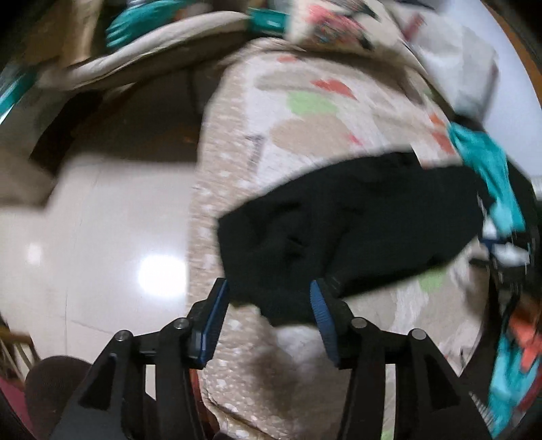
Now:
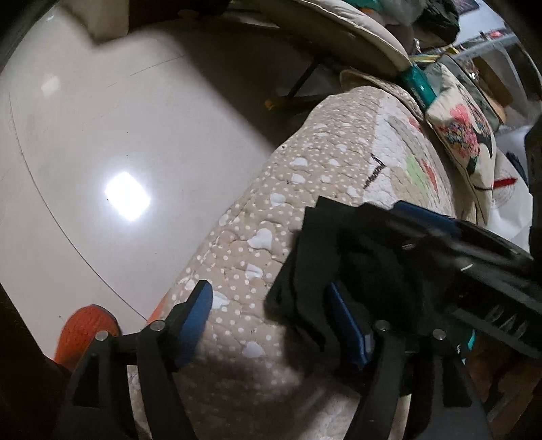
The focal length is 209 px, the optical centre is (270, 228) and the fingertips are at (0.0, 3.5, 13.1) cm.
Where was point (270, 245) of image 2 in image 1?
[216, 262]
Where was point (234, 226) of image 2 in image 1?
[194, 264]
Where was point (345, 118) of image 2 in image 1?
[218, 123]
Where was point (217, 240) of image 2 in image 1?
[192, 278]
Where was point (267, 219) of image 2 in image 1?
[205, 247]
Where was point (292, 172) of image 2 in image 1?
[203, 205]
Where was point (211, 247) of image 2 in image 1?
[191, 283]
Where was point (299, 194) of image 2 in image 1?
[212, 218]
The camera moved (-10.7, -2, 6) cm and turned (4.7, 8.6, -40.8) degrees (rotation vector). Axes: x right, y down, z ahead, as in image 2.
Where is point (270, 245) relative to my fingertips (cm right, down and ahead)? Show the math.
Match in image 1: (216, 262)
Lens distortion: small
Without the rotation = (216, 262) rotated by (-4.7, -8.6, 40.8) degrees = (167, 223)
Disparity in x = 167 - 270 = -103 px
Pixels from centre = 167 - 270 = -103 px
Depth = (focal length * move right - pixels from centre * move ahead) / disparity = (209 * (-10.7) - (-103) * 6) / (-103) = (-2236.3 - (-618)) / (-103) = -1618.3 / (-103) = 15.7 cm
Right of the camera = (x - centre x) * depth / focal length = (270 - 270) * 15.7 / 209 = 0.0 cm
Down from the camera = (y - centre y) * depth / focal length = (245 - 228) * 15.7 / 209 = 1.3 cm
From the fingertips = (right, down, depth) - fingertips = (0.0, 1.3, 15.7) - (0.0, 3.5, 13.1) = (0.0, -2.2, 2.6) cm
If I closed now, would that point be between the fingertips? no
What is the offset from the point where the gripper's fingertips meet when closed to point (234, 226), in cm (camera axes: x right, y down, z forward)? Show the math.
Match in image 1: (194, 264)
Lens distortion: too large to triangulate
Estimated depth ~ 15.6 cm
Right of the camera = (x - centre x) * depth / focal length = (234 - 270) * 15.6 / 209 = -2.7 cm
Down from the camera = (y - centre y) * depth / focal length = (226 - 228) * 15.6 / 209 = -0.1 cm
From the fingertips = (right, down, depth) - fingertips = (-2.7, -0.1, 15.6) - (0.0, 3.5, 13.1) = (-2.7, -3.6, 2.5) cm
If I closed now, would that point be between the fingertips? no
